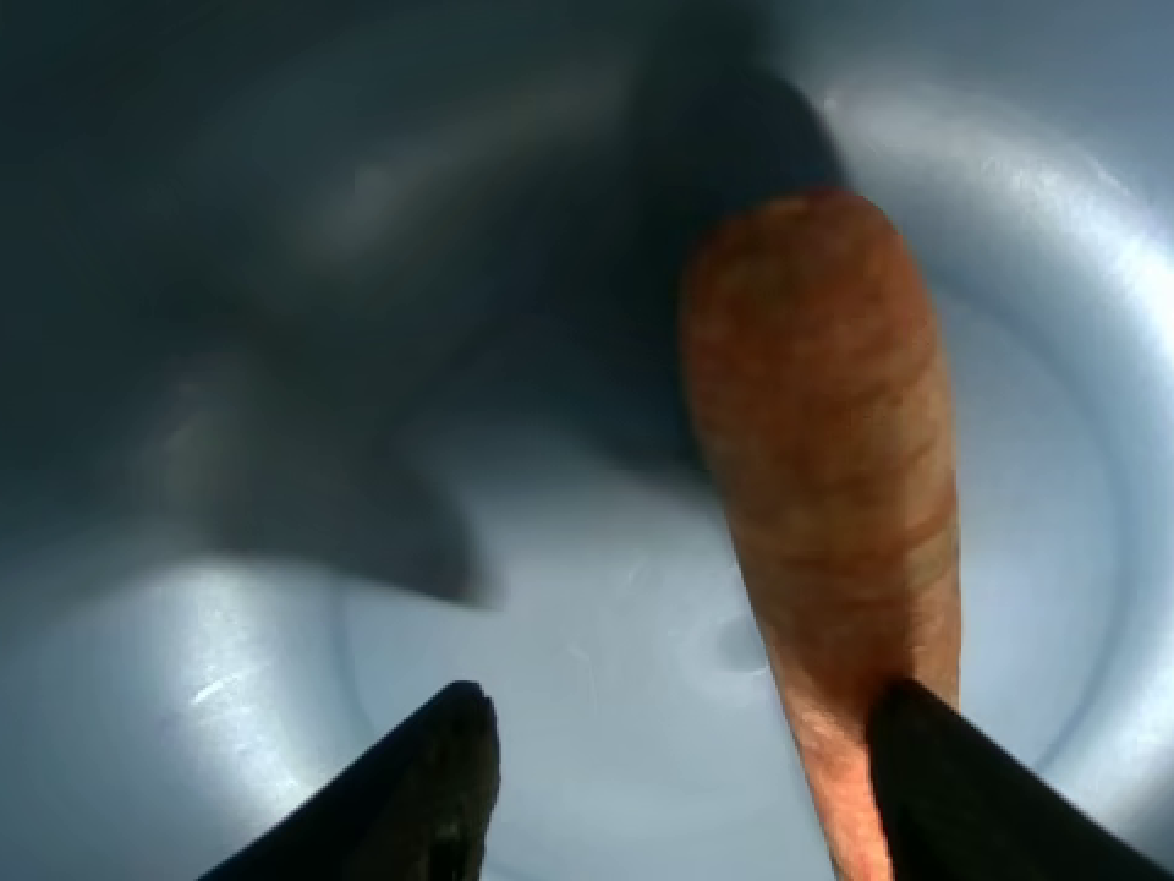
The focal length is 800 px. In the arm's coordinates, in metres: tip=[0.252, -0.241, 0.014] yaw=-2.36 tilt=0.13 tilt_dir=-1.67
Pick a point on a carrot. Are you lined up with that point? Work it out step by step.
Carrot: at (818, 380)
Going straight down, the gripper lands at: (655, 643)
Offset right in the picture ~ 0.015 m
Offset up in the picture ~ 0.043 m
Picture right, in the arm's axes = (cos(yaw), sin(yaw)) = (cos(-2.36), sin(-2.36)) = (-0.710, -0.704)
Picture up, in the arm's axes = (-sin(yaw), cos(yaw)) = (0.704, -0.710)
Move = offset right * picture right + offset up * picture up = 0.015 * (-0.710, -0.704) + 0.043 * (0.704, -0.710) = (0.020, -0.041) m
Goal = tip + move = (0.252, -0.241) + (0.020, -0.041) = (0.272, -0.282) m
Distance to move = sqrt(0.020**2 + (-0.041)**2) = 0.046 m
Lined up (within 0.02 m)? 0.046 >= 0.02, so no
